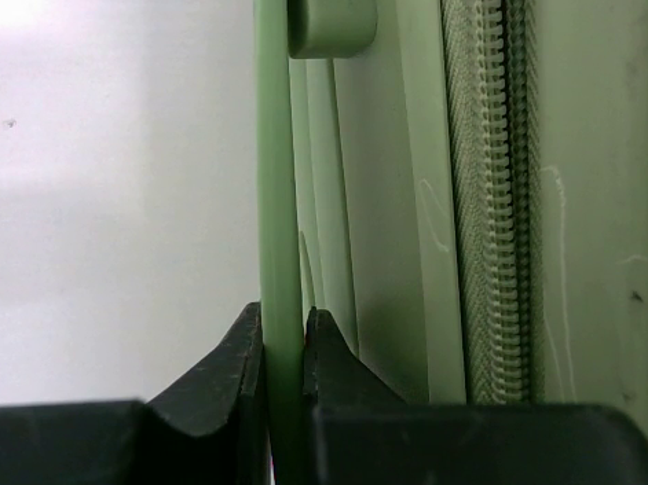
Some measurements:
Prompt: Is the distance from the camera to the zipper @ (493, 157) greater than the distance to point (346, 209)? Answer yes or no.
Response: No.

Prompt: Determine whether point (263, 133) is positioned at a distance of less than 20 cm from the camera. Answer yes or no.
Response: Yes.

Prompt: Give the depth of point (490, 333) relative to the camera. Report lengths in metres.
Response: 0.097 m, roughly.

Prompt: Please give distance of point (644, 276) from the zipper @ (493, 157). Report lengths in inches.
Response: approx 1.2 in

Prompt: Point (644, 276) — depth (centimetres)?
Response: Point (644, 276) sits about 7.3 cm away.

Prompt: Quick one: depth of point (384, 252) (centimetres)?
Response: Roughly 13.9 cm.

